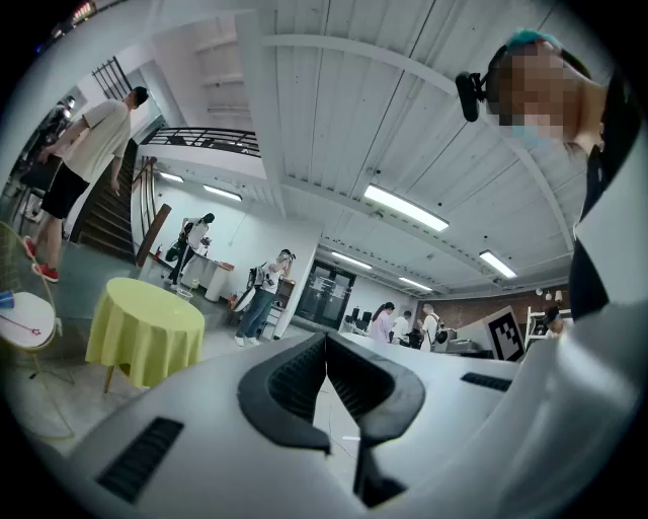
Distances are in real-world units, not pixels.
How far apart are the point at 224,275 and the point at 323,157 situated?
8.853 feet

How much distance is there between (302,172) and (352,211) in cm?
103.4

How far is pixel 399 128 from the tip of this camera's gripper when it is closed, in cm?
185.6

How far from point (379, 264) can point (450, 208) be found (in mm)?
2734

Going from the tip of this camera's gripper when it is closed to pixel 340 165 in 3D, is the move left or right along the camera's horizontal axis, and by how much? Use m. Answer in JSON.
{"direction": "right", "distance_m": 0.205}

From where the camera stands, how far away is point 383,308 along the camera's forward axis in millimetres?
2547

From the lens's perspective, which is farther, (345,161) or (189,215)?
(189,215)

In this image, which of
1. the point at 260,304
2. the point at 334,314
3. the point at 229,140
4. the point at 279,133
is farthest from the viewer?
the point at 334,314

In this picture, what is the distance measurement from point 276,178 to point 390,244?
9.052ft

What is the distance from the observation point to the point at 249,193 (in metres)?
3.319

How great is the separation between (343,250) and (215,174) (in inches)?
149.18

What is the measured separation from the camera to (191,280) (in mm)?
2542

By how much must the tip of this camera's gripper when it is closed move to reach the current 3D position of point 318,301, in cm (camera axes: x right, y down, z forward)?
(-22.5, 133.9, 476.4)

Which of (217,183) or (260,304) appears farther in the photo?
(217,183)

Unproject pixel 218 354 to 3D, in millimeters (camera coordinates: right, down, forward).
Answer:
(-1315, 1176, 1475)

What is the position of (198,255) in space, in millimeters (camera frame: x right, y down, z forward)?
(-2610, -61, 2643)

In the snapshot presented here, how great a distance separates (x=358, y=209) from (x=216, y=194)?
3779mm

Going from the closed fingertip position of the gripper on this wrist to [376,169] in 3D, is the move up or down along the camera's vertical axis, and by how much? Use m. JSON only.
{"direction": "up", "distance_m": 1.203}

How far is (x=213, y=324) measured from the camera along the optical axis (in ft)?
6.558

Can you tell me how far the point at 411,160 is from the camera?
56.79 inches

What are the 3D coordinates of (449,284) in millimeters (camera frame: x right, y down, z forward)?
(4047, 832, 4165)

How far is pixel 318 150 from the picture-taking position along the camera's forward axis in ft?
5.794

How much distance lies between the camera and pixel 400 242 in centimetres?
316.4

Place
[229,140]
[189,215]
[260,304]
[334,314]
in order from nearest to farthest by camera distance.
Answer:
[260,304], [229,140], [189,215], [334,314]

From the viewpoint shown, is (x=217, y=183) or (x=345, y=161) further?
(x=217, y=183)

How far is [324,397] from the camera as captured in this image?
4.743ft

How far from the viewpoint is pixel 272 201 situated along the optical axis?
3.366 metres
